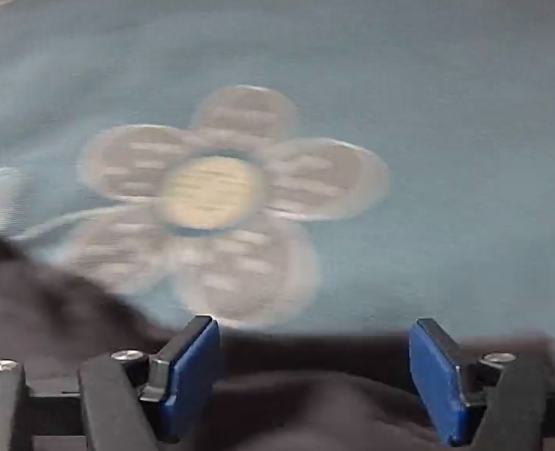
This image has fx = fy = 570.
Find out if point x=304, y=125 is farther than 53 centimeters from the camera
Return a boolean.
false

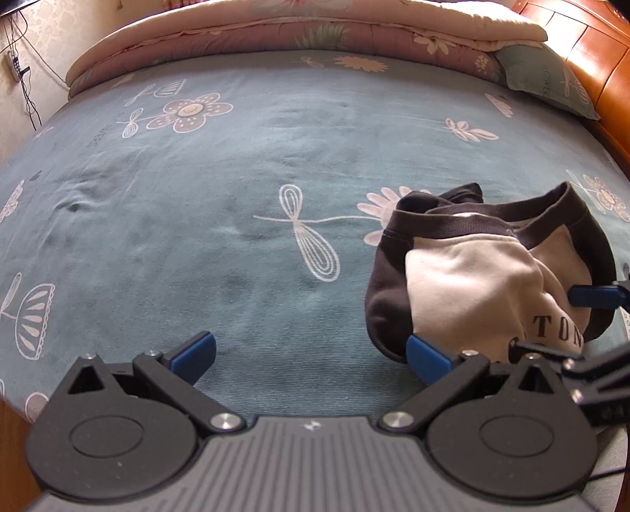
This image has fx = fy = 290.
Find out if point x=257, y=80 is farther than 73 centimeters from the camera
Return a boolean.
false

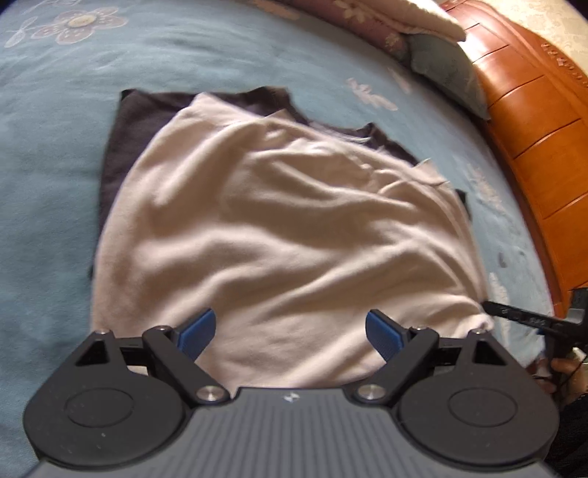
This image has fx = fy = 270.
Find out if point x=251, y=76 is farther than 20 centimeters from the camera
Return a boolean.
true

